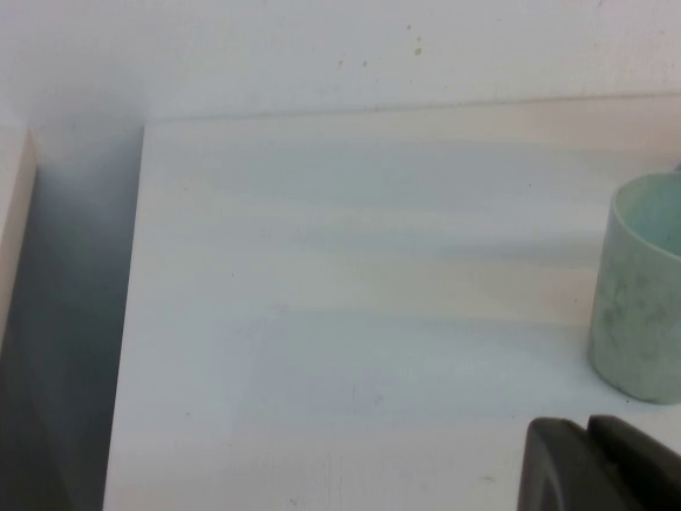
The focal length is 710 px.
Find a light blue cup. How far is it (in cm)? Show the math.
Location: (635, 328)
Opposite edges: (634, 179), (634, 396)
Apparent size = 396 − 179 = 217 px
Actual size ≈ 10.1 cm
Depth = focal length × actual size / apparent size = 710 × 10.1 / 217 = 33.0 cm
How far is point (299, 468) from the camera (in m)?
0.317
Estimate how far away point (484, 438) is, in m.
0.329
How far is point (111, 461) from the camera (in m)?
0.320
